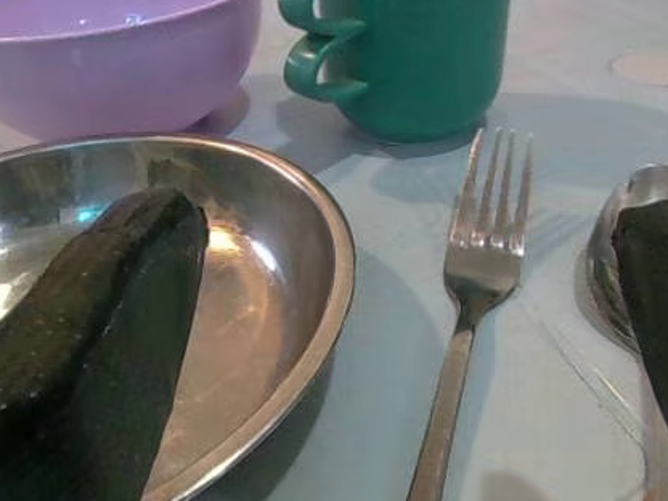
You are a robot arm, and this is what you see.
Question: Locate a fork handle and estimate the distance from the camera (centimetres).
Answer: (442, 429), 15.4 cm

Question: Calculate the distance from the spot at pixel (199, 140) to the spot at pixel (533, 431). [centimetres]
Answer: 13.8 cm

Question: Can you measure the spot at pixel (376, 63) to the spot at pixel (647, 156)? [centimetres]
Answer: 11.4 cm

